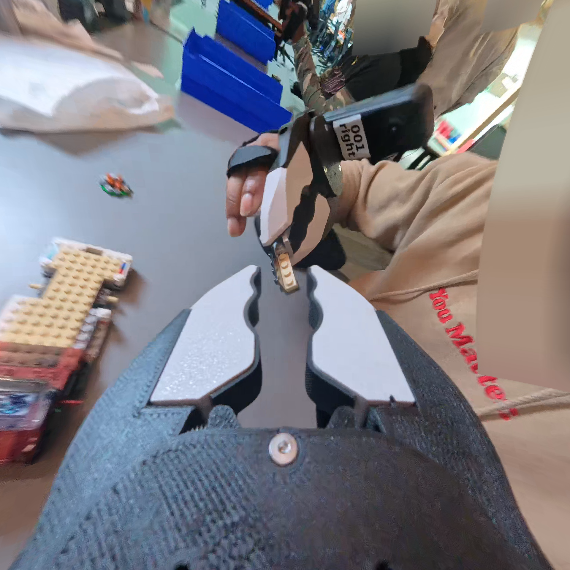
Operator: What is the distance between the camera and the surface at (435, 132)? Roughly is fine.
Robot: 224 cm
Operator: Compare the depth of the surface at (267, 33) and the surface at (63, 191). Which is farther?
Robot: the surface at (267, 33)
Operator: which one is more distant the surface at (369, 328) or the surface at (178, 167)
Robot: the surface at (178, 167)
Operator: Need depth of the surface at (231, 247) from the camera. Roughly is fine.
Robot: 36 cm
Operator: Distance, the surface at (63, 191) to the surface at (267, 33)? Roughly is fine.
Robot: 145 cm
Operator: How far does the camera sit from the surface at (323, 175)? Roughly is fine.
Robot: 21 cm
Operator: distance from the surface at (323, 175) to the surface at (178, 167)? Roughly is fine.
Robot: 30 cm
